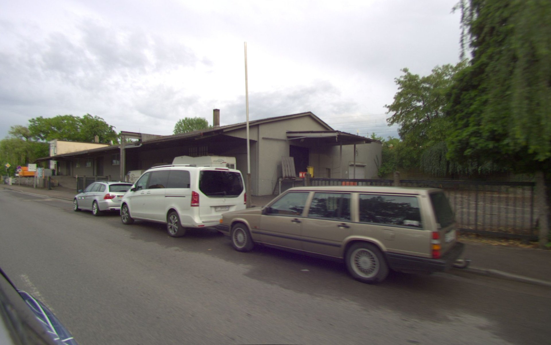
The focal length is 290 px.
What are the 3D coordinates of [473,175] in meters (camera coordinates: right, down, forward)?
(21.14, 0.38, 29.88)

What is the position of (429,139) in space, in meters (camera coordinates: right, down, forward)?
(17.99, -3.57, 32.52)

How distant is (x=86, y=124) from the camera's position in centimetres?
6081

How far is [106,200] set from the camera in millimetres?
11449

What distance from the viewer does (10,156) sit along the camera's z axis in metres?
58.7

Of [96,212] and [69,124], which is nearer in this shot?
[96,212]

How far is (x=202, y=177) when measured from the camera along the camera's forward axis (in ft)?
23.6

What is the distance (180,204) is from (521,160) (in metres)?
8.02

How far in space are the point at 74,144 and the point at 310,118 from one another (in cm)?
5084

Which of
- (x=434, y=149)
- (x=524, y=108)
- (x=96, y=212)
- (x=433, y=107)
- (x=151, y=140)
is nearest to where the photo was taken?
(x=524, y=108)

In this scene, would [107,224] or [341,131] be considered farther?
[341,131]

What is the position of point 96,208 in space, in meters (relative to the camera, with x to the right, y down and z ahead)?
(-7.25, 1.47, 11.91)

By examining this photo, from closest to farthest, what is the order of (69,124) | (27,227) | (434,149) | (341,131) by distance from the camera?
(27,227), (341,131), (434,149), (69,124)

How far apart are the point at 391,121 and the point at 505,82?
113 ft

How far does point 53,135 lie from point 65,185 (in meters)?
28.6

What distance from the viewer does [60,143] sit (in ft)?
175

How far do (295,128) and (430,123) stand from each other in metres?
18.9

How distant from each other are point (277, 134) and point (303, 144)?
11.2 feet

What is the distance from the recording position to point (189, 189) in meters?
7.27

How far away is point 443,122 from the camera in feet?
100

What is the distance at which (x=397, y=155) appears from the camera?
35576 mm

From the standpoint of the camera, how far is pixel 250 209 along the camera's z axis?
6.45 meters

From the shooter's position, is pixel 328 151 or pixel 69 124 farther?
pixel 69 124
